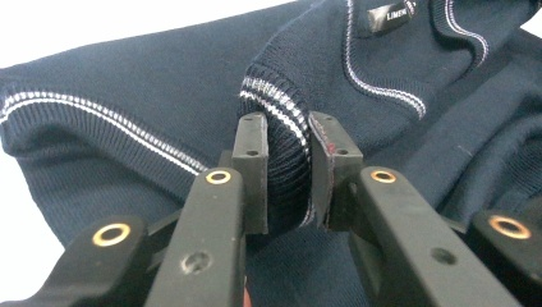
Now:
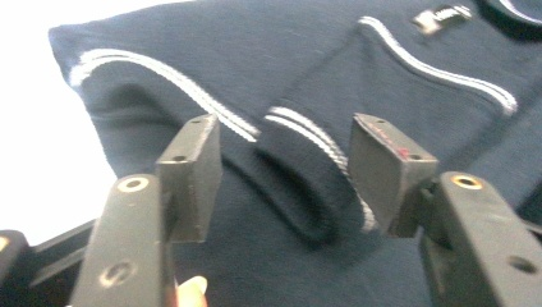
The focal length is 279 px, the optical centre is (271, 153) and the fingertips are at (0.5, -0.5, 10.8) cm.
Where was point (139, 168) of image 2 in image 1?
[70, 203]
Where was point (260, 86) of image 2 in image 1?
[193, 114]
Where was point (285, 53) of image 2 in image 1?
[219, 80]
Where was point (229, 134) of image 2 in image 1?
[162, 163]
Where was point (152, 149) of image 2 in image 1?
[83, 183]
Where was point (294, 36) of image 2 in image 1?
[228, 64]
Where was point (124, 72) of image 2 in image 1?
[49, 112]
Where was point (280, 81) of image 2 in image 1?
[214, 108]
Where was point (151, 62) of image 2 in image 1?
[79, 100]
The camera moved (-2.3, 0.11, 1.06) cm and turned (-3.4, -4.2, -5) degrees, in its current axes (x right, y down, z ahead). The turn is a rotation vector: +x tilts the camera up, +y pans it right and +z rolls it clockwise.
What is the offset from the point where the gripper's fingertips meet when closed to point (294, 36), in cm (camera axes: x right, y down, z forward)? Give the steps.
In image 1: (228, 64)
Lens distortion: small
Corrected for the turn = (228, 64) rotated by (3.4, 4.2, 5) degrees = (257, 44)
Disparity in x = 257 − 294 = -37 px
Pixels from centre = 257 − 271 = -14 px
Depth = (focal length × move right − pixels from centre × move ahead) / disparity = (279 × (-2.3) − (-14) × 1.06) / (-37) = (-641.7 − (-14.84)) / (-37) = -626.86 / (-37) = 16.9 cm
Right of the camera = (x − centre x) × depth / focal length = (294 − 271) × 16.9 / 279 = 1.4 cm
Down from the camera = (y − centre y) × depth / focal length = (36 − 153) × 16.9 / 279 = -7.1 cm
Offset = (right, down, depth) − fingertips = (1.4, -7.1, 16.9) − (0.5, -0.5, 10.8) = (0.9, -6.6, 6.1) cm
Is that point where the fingertips would close? no
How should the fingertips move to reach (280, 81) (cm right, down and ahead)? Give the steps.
In image 1: (214, 108)
Lens distortion: small
Corrected for the turn = (214, 108) rotated by (3.4, 4.2, 5) degrees = (239, 88)
Disparity in x = 239 − 280 = -41 px
Pixels from centre = 239 − 271 = -32 px
Depth = (focal length × move right − pixels from centre × move ahead) / disparity = (279 × (-2.3) − (-32) × 1.06) / (-41) = (-641.7 − (-33.92)) / (-41) = -607.78 / (-41) = 14.8 cm
Right of the camera = (x − centre x) × depth / focal length = (280 − 271) × 14.8 / 279 = 0.5 cm
Down from the camera = (y − centre y) × depth / focal length = (81 − 153) × 14.8 / 279 = -3.8 cm
Offset = (right, down, depth) − fingertips = (0.5, -3.8, 14.8) − (0.5, -0.5, 10.8) = (0.0, -3.3, 4.0) cm
Is that point where the fingertips would close? no
